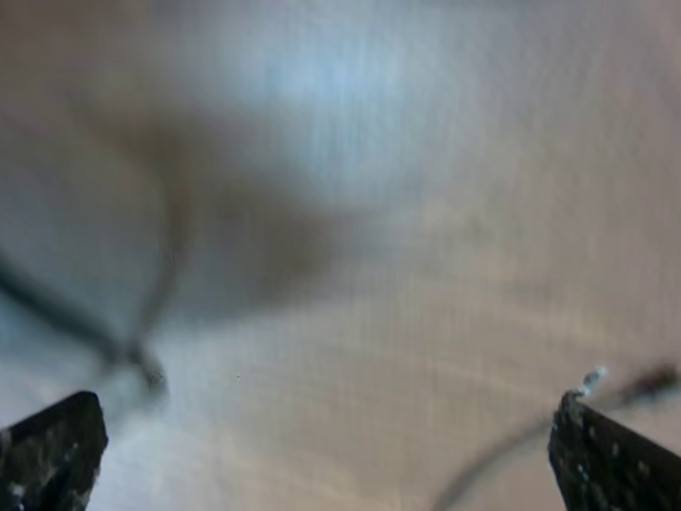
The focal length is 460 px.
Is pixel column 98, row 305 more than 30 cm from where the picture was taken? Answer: no
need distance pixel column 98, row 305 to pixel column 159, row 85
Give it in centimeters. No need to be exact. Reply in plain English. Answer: That's roughly 7 cm.
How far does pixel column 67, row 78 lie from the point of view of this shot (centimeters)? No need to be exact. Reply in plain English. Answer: Close to 12 cm.
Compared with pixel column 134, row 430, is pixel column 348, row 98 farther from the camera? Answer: no
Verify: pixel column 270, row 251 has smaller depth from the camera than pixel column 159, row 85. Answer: no
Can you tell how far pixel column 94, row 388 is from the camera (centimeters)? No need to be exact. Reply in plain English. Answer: 15 cm.
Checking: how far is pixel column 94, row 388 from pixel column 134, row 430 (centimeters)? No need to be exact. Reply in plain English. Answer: Looks like 2 cm.
